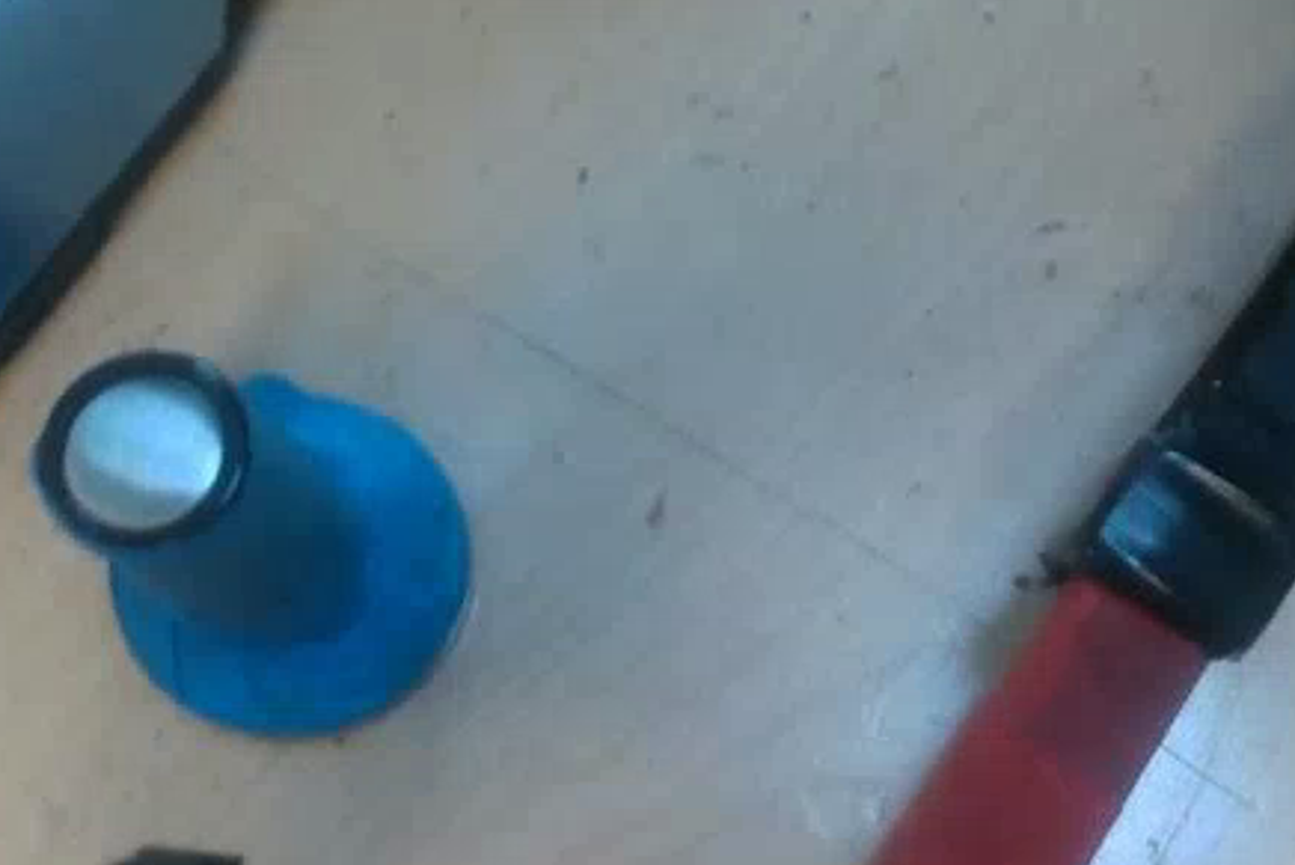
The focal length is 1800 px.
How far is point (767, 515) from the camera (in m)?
0.279
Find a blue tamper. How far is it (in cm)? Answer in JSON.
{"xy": [277, 530], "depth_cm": 22.2}
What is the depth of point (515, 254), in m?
0.286
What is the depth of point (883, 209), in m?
0.289
